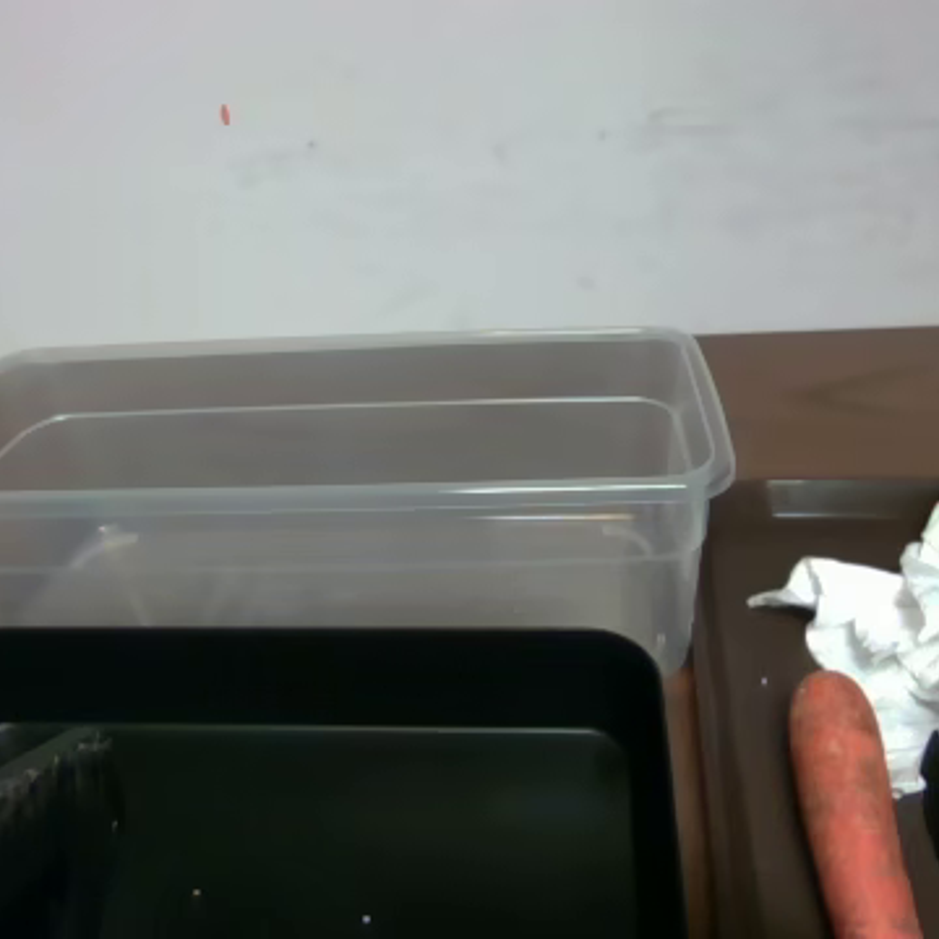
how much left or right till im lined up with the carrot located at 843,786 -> 0.095 m right
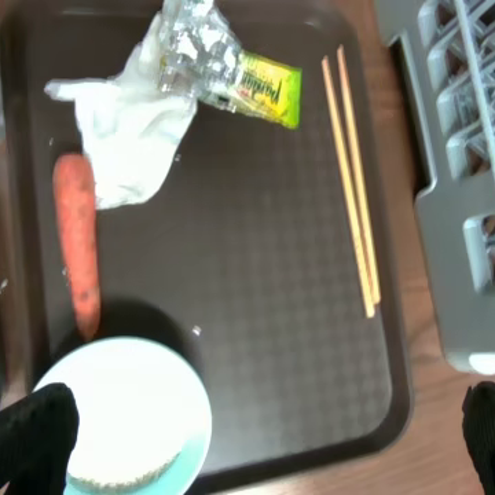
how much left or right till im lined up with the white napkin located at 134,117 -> 0.108 m left
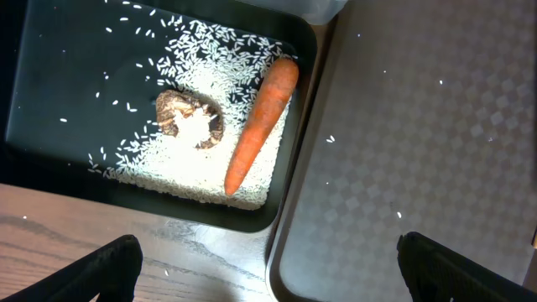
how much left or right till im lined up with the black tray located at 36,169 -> 0.218 m left
